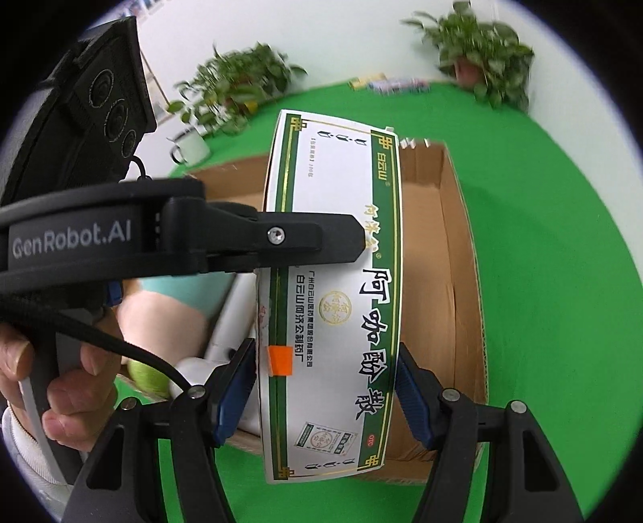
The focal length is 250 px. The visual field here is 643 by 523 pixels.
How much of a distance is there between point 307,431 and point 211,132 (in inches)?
40.30

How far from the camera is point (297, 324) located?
105 millimetres

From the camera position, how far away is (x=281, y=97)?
890 millimetres

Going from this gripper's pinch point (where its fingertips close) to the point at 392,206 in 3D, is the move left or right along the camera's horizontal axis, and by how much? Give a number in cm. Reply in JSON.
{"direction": "right", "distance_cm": 3.4}

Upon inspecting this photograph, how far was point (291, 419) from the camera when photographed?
0.10 meters

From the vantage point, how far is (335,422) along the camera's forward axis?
106mm

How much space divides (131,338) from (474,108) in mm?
862

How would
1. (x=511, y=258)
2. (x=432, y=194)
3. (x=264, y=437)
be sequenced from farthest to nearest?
(x=432, y=194) > (x=511, y=258) > (x=264, y=437)

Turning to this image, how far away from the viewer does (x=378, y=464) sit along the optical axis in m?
0.11

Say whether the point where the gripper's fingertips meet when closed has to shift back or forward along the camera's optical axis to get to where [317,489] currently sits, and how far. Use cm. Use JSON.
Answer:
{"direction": "forward", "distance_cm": 2.6}

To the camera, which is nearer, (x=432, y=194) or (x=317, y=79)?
(x=432, y=194)

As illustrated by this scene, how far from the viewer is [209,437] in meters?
0.06

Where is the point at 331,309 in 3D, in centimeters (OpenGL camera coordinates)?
(0.3, -1.3, -10.9)

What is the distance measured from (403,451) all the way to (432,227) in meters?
0.23

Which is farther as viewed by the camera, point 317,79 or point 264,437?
point 317,79

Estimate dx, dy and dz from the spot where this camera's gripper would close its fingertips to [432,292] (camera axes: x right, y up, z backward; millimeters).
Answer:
(103, 25, -93)

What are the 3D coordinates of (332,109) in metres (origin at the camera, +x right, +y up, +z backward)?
(0.025, 0.510, -0.613)

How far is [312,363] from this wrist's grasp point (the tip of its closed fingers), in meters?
0.02

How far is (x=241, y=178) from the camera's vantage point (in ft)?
1.10

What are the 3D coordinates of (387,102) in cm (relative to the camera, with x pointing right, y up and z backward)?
(18.2, 51.3, -56.8)

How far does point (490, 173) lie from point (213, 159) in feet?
2.26

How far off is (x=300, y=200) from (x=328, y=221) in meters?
0.02

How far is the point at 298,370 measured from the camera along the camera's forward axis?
0.10 meters

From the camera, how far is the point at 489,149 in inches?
13.87

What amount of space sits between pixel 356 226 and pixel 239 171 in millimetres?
296

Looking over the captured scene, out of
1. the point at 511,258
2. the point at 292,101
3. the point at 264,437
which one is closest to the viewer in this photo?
the point at 264,437

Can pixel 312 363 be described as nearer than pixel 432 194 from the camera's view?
Yes
